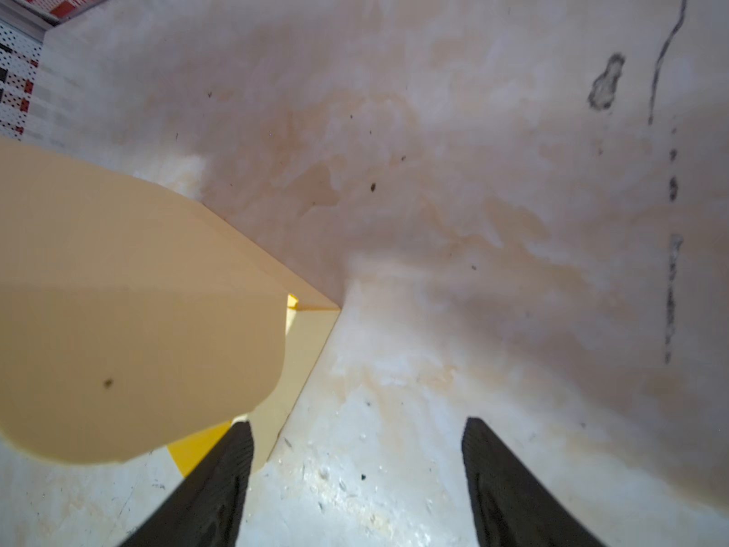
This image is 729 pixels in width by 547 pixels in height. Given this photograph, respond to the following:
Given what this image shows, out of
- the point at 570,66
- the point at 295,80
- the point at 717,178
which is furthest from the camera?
the point at 295,80

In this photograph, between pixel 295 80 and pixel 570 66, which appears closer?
pixel 570 66

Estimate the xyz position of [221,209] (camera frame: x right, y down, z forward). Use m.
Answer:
(-0.107, -0.045, 0.223)

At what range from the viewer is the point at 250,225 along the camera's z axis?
208mm

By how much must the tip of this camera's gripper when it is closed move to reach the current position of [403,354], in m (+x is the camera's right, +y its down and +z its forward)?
(0.023, -0.011, 0.056)

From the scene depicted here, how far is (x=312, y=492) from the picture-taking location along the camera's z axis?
6.54 inches

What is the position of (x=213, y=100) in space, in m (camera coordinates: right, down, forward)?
(-0.123, -0.132, 0.242)

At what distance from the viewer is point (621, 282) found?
11.7cm

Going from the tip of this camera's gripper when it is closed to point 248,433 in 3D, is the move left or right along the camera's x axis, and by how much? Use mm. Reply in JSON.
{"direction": "left", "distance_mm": 31}

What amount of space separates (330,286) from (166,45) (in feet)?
0.973

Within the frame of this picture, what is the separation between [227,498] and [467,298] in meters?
0.111

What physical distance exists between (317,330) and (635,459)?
5.16 inches

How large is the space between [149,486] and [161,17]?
0.399 meters

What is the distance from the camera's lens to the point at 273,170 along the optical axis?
204mm

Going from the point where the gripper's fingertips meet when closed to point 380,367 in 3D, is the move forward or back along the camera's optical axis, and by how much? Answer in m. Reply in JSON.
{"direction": "forward", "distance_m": 0.061}

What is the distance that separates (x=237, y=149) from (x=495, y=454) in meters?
0.231

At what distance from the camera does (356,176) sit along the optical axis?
0.569 ft

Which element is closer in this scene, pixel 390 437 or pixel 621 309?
pixel 621 309

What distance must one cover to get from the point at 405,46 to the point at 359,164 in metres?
0.065

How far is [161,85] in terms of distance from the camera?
28.2 cm

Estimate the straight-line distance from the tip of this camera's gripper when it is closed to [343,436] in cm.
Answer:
7.3

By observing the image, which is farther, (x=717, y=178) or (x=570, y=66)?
(x=570, y=66)

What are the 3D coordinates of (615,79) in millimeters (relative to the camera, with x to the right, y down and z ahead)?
(100, -72, 124)

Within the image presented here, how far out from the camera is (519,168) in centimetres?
13.7

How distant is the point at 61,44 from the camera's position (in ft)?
1.378

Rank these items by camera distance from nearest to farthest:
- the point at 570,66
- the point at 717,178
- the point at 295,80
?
the point at 717,178, the point at 570,66, the point at 295,80

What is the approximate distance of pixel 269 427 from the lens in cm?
16.9
